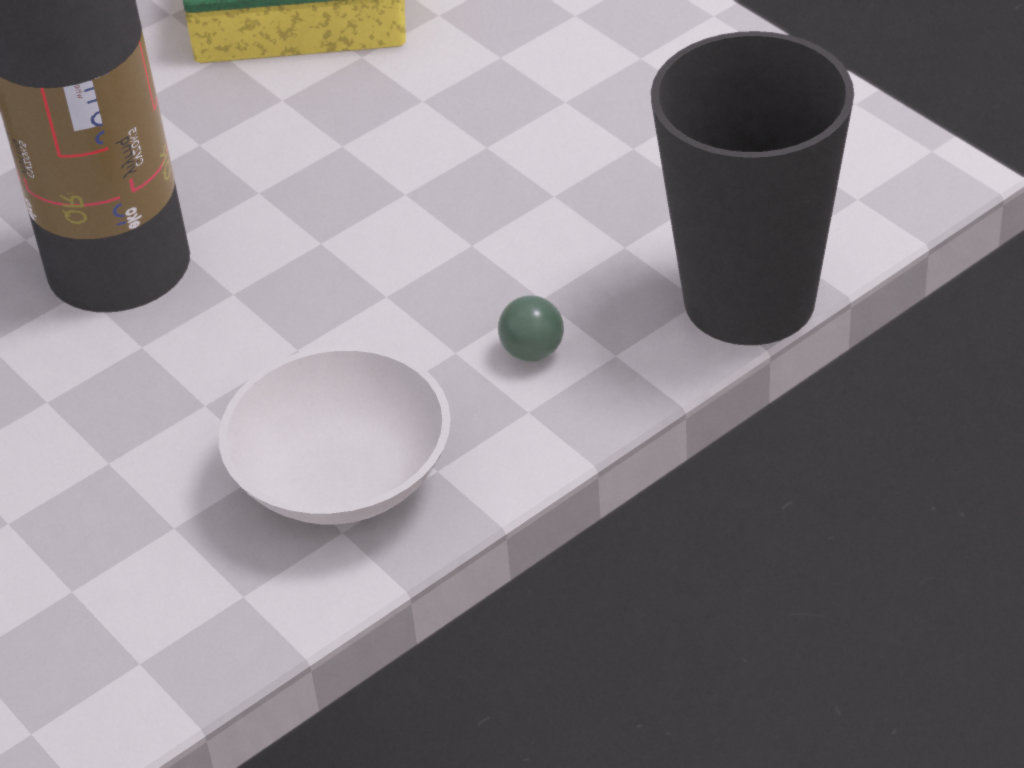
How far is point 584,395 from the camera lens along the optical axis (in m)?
0.900

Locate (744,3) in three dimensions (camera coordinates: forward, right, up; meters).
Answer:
(2.283, 0.227, 0.371)

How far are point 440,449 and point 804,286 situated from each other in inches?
6.26

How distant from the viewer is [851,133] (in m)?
1.001

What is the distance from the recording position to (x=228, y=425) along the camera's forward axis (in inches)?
34.00

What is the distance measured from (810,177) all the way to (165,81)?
0.343 metres

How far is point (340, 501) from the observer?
86.4 cm

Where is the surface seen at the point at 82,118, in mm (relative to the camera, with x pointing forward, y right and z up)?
(881, -162, 100)

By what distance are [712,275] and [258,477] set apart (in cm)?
18.7

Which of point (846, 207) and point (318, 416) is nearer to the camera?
point (318, 416)

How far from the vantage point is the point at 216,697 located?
2.653ft

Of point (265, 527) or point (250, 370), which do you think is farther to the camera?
point (250, 370)

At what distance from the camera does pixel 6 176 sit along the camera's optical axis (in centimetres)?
101.7

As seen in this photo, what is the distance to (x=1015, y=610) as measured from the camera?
173.4 centimetres

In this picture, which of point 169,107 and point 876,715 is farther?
point 876,715

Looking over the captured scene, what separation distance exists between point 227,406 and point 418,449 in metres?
0.073

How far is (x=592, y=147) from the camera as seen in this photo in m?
1.005

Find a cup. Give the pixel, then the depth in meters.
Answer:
(751, 199), 0.849 meters
